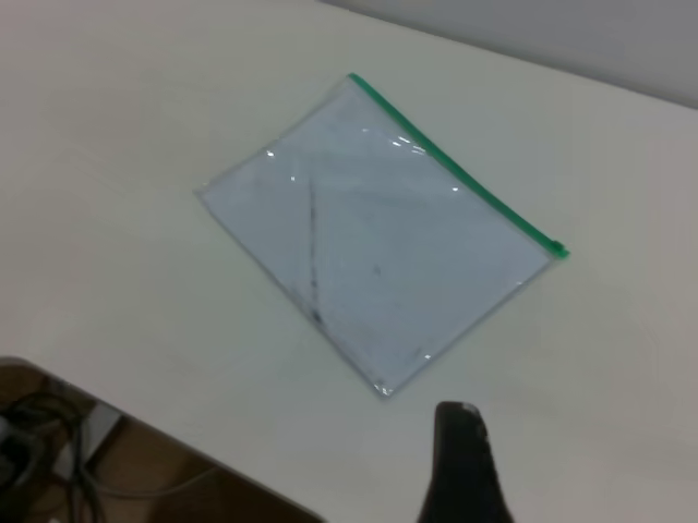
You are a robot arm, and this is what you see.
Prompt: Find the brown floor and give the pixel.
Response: (44,459)

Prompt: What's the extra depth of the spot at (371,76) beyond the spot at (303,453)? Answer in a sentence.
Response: Taking the spot at (303,453) as the reference, the spot at (371,76) is farther away by 23 cm.

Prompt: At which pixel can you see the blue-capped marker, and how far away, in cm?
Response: There isn't a blue-capped marker in this view.

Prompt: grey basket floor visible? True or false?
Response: False.

